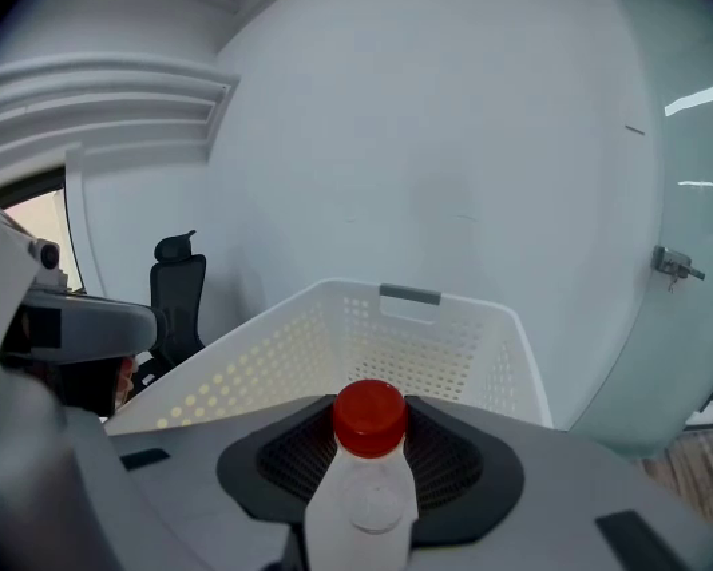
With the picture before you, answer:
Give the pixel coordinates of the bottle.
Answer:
[361, 520]

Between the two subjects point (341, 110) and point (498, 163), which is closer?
point (498, 163)

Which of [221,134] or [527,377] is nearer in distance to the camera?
[527,377]

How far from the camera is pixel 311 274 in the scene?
40.80 inches

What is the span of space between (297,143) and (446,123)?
64.4cm

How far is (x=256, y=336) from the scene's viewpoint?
0.21 metres

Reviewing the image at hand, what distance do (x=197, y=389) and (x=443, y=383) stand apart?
30.1cm

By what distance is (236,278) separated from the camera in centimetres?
144.2

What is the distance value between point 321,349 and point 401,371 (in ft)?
0.42

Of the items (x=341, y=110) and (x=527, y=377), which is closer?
(x=527, y=377)

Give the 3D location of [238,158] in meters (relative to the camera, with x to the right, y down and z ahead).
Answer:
(-0.722, -0.773, 1.049)

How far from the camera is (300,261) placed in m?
1.05

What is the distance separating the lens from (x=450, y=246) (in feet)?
2.16

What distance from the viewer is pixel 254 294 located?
4.517 ft

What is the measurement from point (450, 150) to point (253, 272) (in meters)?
1.28

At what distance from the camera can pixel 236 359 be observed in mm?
184

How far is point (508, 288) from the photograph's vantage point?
0.59m

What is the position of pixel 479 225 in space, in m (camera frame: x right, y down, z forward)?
(0.401, -0.203, 0.586)
